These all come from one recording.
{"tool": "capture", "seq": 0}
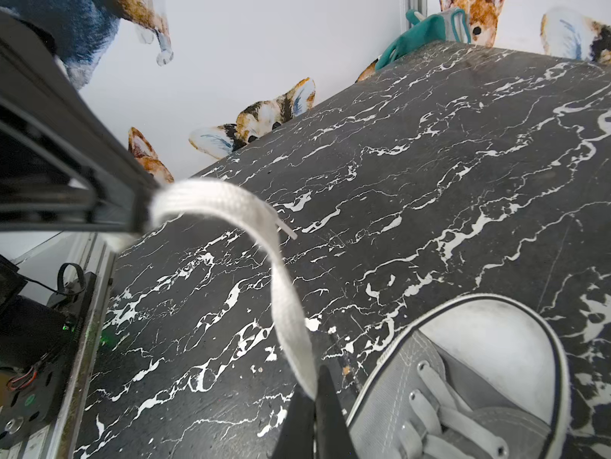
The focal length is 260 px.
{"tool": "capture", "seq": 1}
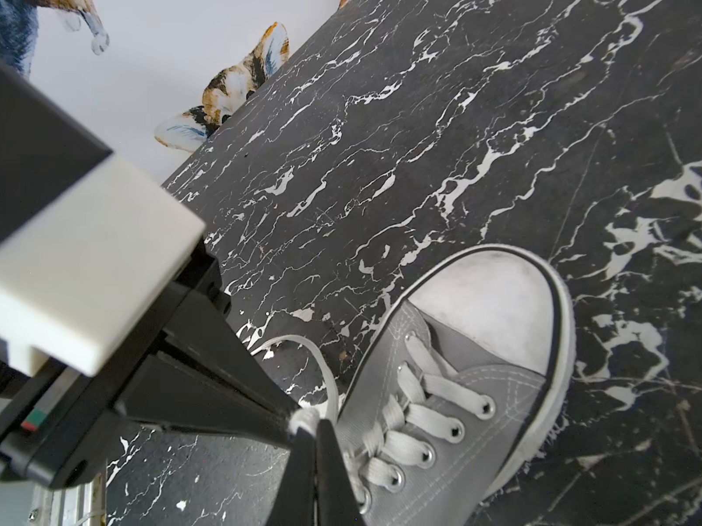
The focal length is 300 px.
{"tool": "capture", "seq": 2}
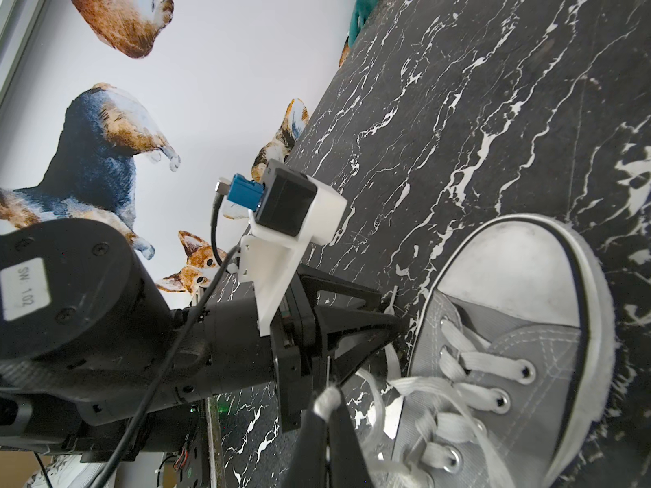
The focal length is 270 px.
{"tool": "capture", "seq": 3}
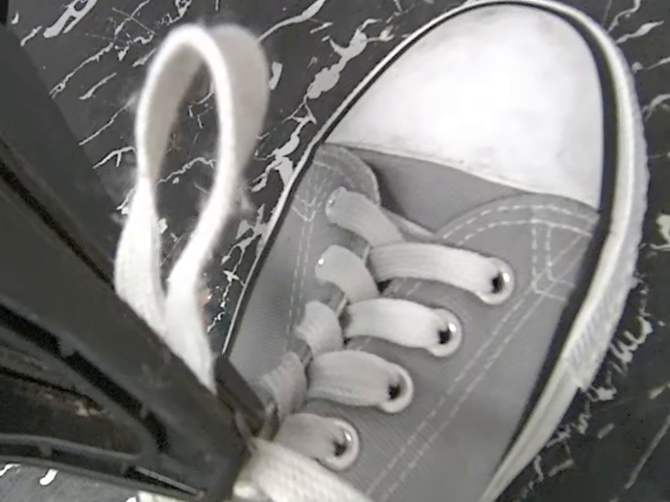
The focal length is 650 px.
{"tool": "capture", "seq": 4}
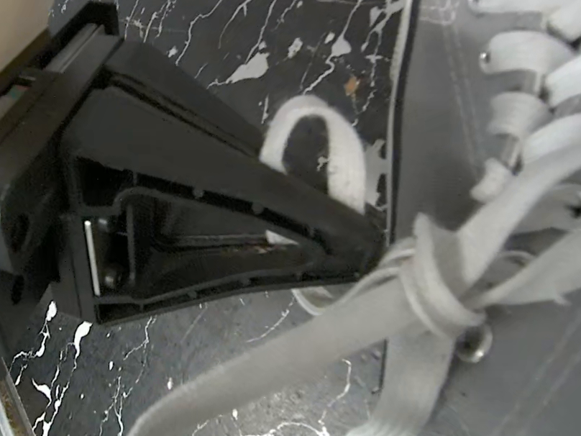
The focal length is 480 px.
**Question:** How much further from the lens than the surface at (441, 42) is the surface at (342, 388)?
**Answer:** approx. 3.7 cm

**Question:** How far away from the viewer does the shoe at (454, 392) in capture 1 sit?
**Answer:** approx. 13.7 cm

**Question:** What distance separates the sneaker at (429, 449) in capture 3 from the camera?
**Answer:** approx. 13.9 cm

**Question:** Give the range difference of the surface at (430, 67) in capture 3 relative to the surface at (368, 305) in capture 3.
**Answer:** approx. 3.2 cm

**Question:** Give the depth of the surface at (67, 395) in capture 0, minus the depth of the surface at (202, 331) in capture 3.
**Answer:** 19.1 cm

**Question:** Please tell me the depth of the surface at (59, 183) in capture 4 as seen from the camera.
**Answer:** approx. 10.1 cm

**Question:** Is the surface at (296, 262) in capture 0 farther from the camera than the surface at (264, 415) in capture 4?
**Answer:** yes

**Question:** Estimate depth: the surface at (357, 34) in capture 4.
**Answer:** approx. 20.9 cm

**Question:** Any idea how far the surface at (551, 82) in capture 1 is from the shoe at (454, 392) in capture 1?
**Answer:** approx. 24.6 cm

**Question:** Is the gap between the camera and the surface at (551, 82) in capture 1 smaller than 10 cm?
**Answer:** no

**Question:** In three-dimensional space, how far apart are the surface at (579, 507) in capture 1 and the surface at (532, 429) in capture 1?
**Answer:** approx. 4.1 cm

